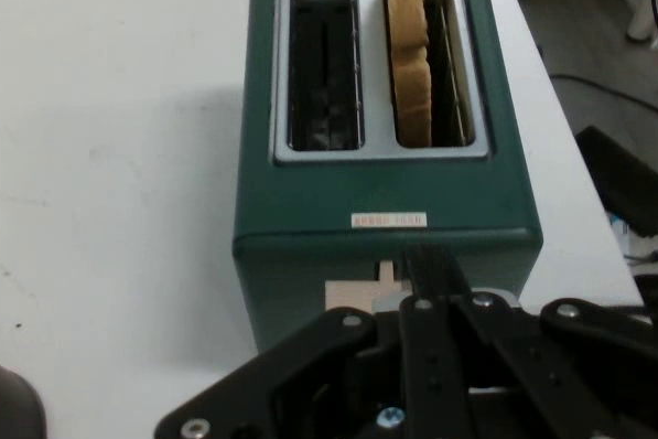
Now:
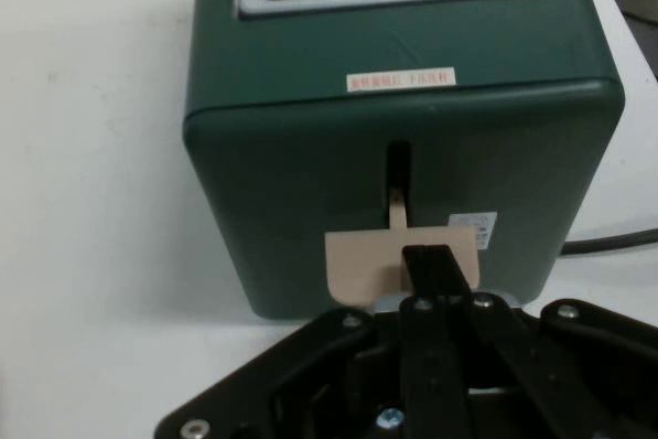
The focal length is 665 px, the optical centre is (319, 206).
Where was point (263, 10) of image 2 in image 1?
[292, 159]
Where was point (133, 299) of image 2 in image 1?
[161, 350]
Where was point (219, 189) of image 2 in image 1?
[253, 285]
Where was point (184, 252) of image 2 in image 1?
[203, 311]
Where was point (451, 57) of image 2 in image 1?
[424, 205]
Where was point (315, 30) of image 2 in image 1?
[329, 177]
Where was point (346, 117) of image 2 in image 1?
[350, 245]
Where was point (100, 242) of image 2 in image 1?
[133, 299]
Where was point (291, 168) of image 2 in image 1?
[307, 274]
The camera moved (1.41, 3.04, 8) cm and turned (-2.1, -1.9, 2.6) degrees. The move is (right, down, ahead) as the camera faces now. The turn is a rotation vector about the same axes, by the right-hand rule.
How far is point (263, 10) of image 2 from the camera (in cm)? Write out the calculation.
Match in image 1: (292, 159)
Lens distortion: small
With the camera's turn undone = (292, 159) rotated by (2.1, 1.9, -2.6) degrees = (311, 135)
Parallax in y = 135 − 10 = 125 px
Pixels from centre = 135 − 206 = -71 px
Depth = (focal length × move down − pixels from centre × move ahead) ÷ parallax = (665 × 3.04 − (-71) × 8) ÷ 125 = (2021.6 − (-568)) ÷ 125 = 2589.6 ÷ 125 = 20.7 cm
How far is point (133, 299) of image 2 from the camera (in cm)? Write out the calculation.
Match in image 1: (161, 350)
Lens distortion: small
With the camera's turn undone = (161, 350) rotated by (2.1, 1.9, -2.6) degrees = (191, 330)
Parallax in x = 191 − 133 = 58 px
Pixels from centre = 191 − 319 = -128 px
Depth = (focal length × move right − pixels from centre × move ahead) ÷ parallax = (665 × 1.41 − (-128) × 8) ÷ 58 = (937.65 − (-1024)) ÷ 58 = 1961.65 ÷ 58 = 33.8 cm
